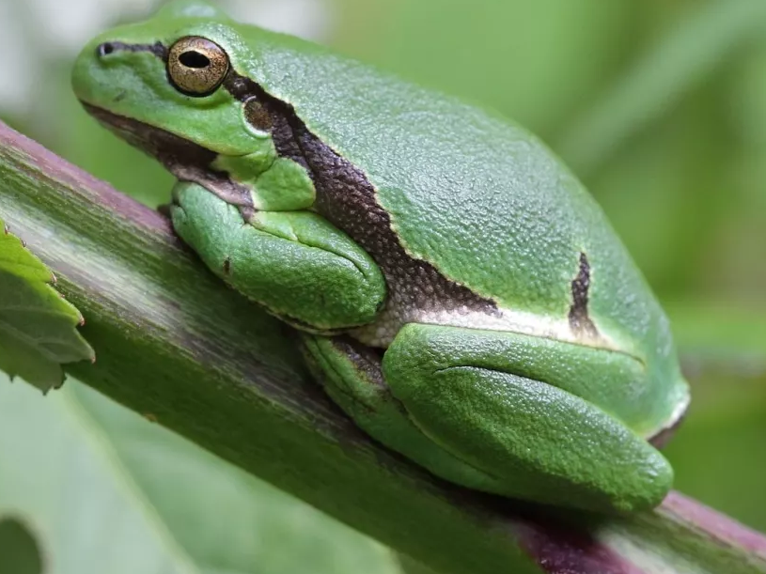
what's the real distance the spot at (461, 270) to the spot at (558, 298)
Roughly 0.2 inches.
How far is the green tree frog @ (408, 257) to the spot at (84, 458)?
roughly 0.8 inches
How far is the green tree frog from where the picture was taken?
Roughly 3.6 inches.
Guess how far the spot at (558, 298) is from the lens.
The spot at (558, 298) sits about 3.6 inches away.
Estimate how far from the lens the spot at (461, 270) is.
Depth: 3.6 inches.
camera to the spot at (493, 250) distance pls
Depth: 3.6 inches.
